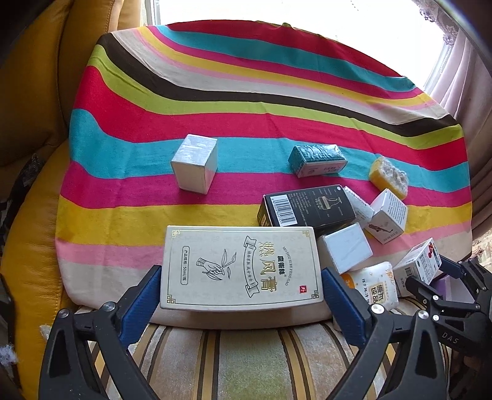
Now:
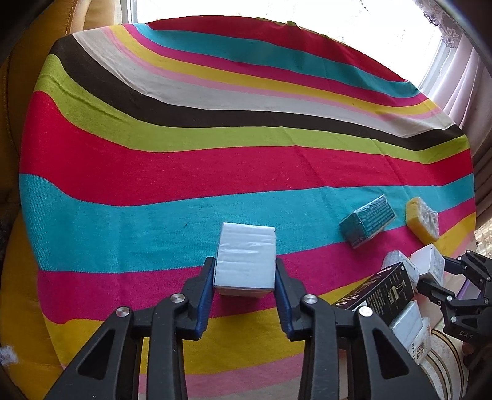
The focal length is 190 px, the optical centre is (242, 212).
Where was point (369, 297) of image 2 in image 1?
[291, 193]
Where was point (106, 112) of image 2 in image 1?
[133, 86]
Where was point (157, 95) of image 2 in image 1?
[170, 79]
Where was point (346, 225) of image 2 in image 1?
[291, 158]
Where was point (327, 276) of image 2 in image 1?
[268, 192]
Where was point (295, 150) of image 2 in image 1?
[266, 116]
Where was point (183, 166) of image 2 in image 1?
[180, 122]
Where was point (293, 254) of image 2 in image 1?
[243, 173]
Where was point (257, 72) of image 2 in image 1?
[254, 65]
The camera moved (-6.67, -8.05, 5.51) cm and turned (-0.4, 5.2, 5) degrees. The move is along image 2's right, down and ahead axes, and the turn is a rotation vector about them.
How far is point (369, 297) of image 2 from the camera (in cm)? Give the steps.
In image 1: (291, 193)
Lens distortion: too large to triangulate
Estimated depth ≈ 10.4 cm
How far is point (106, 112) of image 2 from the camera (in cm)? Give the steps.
In image 1: (133, 86)
Lens distortion: too large to triangulate
Estimated depth ≈ 14.1 cm
